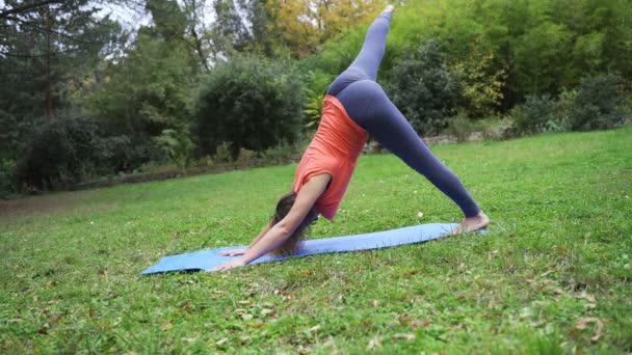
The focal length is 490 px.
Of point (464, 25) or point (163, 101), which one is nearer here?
point (464, 25)

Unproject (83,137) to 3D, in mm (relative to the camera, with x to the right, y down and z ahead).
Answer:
(-7719, -1330, 16391)

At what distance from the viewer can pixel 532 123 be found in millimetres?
13391

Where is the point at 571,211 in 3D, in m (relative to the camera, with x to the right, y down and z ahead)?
(2.17, 0.29, 4.19)

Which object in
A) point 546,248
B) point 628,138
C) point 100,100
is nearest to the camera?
point 546,248

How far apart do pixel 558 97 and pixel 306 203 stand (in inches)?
519

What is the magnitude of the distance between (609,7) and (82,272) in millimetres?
15567

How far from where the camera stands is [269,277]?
328cm

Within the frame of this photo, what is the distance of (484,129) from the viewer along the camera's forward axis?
45.4ft

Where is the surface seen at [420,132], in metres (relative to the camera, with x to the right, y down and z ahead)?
(3.29, -1.43, 15.55)

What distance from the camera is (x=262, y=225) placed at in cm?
582

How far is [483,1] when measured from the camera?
16.2 metres

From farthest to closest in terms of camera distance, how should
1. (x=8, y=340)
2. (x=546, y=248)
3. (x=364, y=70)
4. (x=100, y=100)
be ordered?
(x=100, y=100) → (x=364, y=70) → (x=546, y=248) → (x=8, y=340)

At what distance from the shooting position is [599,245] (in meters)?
3.05

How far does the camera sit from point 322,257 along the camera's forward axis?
3627 millimetres

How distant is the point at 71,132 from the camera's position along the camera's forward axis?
16141 mm

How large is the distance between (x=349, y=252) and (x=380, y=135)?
3.33 feet

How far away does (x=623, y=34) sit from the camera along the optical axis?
46.3ft

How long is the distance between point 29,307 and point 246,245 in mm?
1945

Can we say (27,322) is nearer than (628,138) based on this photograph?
Yes

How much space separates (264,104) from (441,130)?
5.58 m

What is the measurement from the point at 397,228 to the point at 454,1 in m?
14.3

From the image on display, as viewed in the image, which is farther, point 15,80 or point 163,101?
point 163,101
